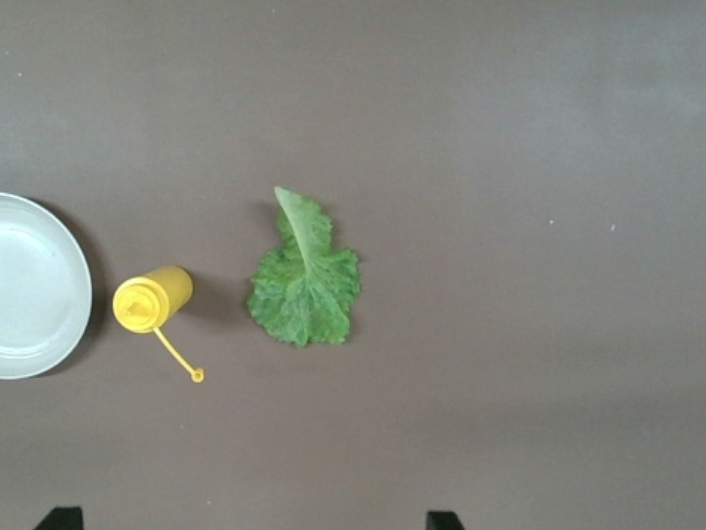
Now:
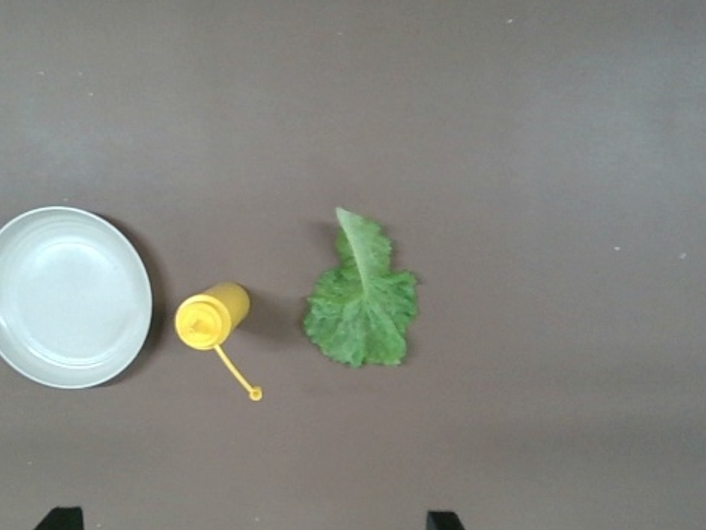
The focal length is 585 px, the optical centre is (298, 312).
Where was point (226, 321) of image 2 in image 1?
[164, 303]
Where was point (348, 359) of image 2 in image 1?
[293, 338]
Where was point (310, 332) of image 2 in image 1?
[255, 313]
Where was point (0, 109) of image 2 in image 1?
out of view
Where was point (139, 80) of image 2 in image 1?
[69, 60]
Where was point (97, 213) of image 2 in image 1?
[31, 198]
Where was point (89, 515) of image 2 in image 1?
[37, 507]
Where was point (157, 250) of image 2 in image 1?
[96, 235]
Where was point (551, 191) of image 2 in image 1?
[487, 167]
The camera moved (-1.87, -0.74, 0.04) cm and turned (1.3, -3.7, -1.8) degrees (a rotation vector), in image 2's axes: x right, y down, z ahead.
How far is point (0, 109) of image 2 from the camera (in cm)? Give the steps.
Match in image 1: out of view, so can't triangulate
Depth by eye: about 62.8 cm
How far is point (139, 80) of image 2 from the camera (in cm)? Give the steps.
Match in image 1: (69, 60)
Lens distortion: small
Without the rotation = (69, 60) rotated by (-1.3, 3.7, 1.8) degrees = (121, 75)
Parallax in x = 121 - 139 = -18 px
Pixels from centre = 121 - 298 = -177 px
Depth = (focal length * move right - pixels from centre * move ahead) / parallax = (585 * (-1.87) - (-177) * 0.04) / (-18) = (-1093.95 - (-7.08)) / (-18) = -1086.87 / (-18) = 60.4 cm
